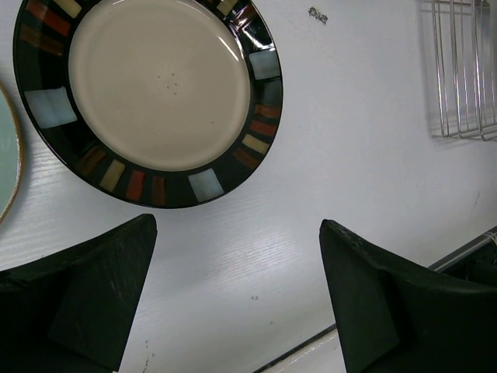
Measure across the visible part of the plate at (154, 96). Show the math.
Real size ~ 21.7 cm
Edges: (24, 104), (282, 104)
Size in pixels = 282 - 24 = 258 px
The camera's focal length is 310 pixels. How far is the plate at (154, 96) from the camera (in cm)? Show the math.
Depth = focal length * real size / size in pixels = 310 * 21.7 / 258 = 26.1 cm
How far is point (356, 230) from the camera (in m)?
0.407
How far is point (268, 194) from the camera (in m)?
0.337
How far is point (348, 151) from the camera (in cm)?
39.2
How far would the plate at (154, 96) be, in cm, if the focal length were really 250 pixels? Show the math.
Depth = focal length * real size / size in pixels = 250 * 21.7 / 258 = 21.0 cm
